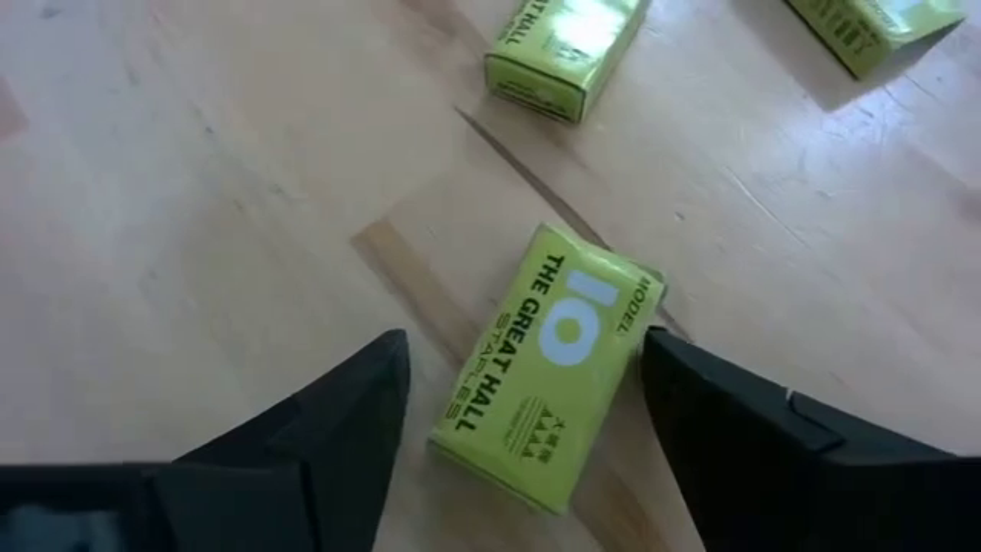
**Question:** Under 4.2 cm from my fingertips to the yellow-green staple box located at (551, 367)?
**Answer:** Yep

